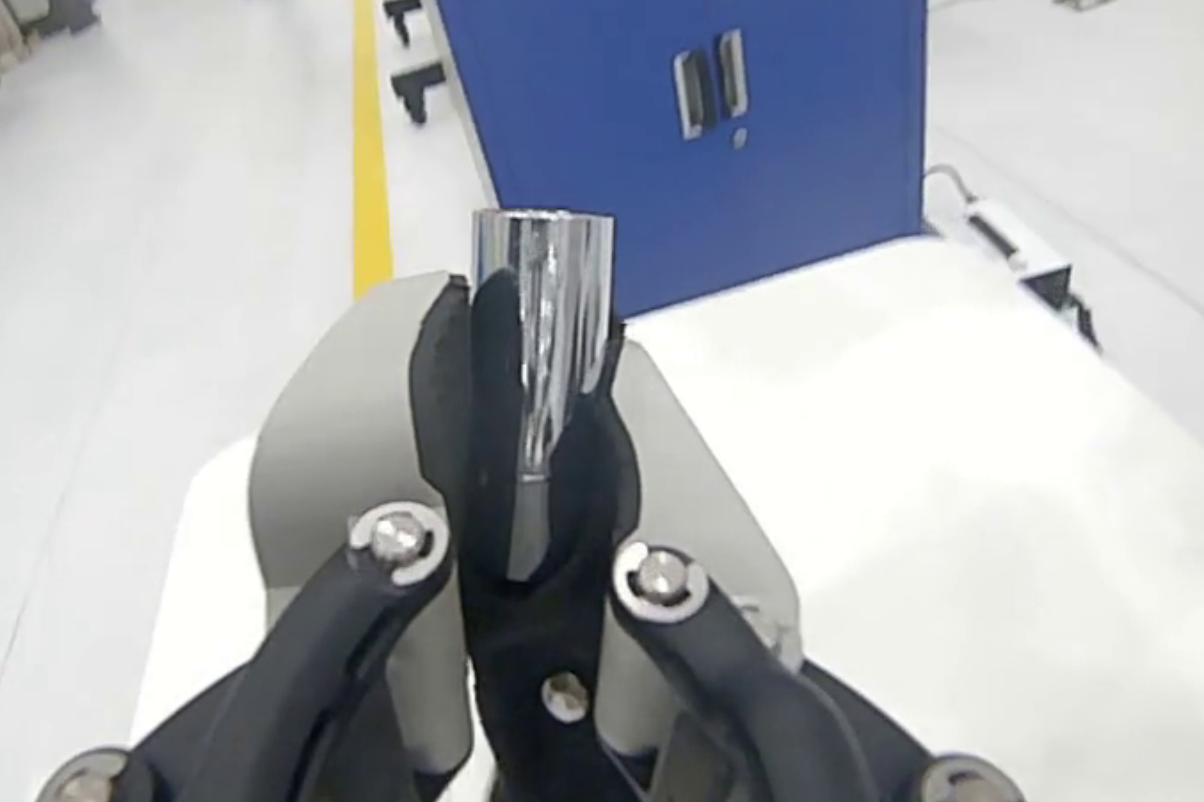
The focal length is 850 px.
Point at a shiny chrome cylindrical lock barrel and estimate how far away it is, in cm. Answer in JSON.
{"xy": [552, 283], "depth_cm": 11.2}
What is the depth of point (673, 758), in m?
0.085
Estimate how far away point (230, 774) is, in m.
0.069
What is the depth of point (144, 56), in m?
4.239
